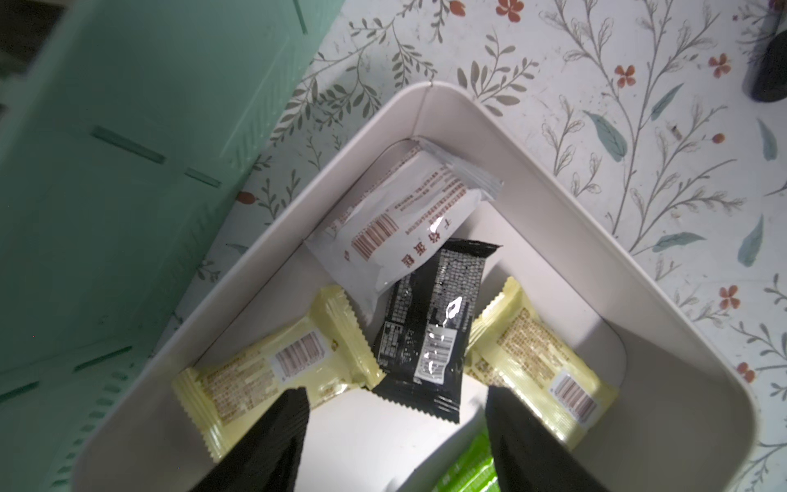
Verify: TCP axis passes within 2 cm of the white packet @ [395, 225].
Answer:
no
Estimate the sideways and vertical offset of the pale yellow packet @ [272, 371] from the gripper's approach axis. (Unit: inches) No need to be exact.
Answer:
Move 2 in left and 1 in down.
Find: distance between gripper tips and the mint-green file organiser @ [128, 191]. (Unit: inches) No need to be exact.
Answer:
Looks like 4 in.
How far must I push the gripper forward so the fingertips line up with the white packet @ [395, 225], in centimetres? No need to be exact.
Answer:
6 cm more.
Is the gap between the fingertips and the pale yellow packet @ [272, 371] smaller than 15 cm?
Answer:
yes
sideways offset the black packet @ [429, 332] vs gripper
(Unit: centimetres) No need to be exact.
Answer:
Maybe 2 cm right.
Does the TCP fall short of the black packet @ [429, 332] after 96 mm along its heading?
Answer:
no
